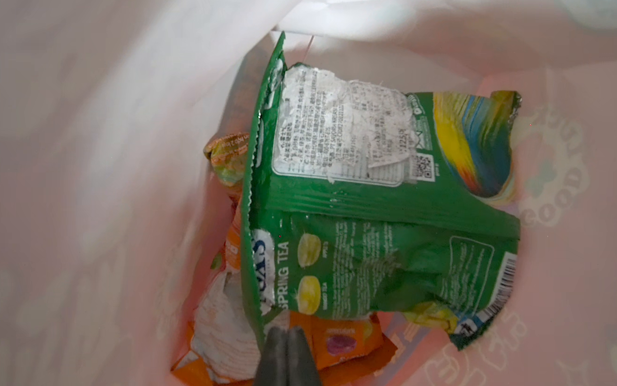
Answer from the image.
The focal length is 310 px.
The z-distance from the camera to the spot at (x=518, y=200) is 16.1cm.
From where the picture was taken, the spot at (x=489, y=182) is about 15.7cm away.
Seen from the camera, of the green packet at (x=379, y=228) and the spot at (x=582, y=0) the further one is the green packet at (x=379, y=228).
